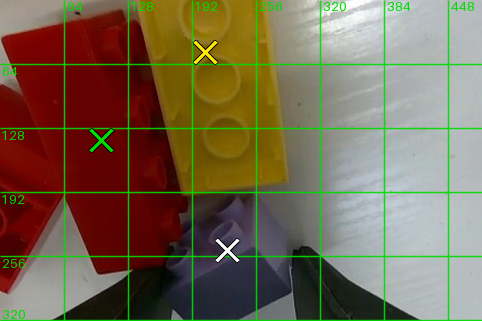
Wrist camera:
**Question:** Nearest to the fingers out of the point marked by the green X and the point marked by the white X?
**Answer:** The point marked by the white X.

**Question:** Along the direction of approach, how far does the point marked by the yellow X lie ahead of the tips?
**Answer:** Around 1.6 cm.

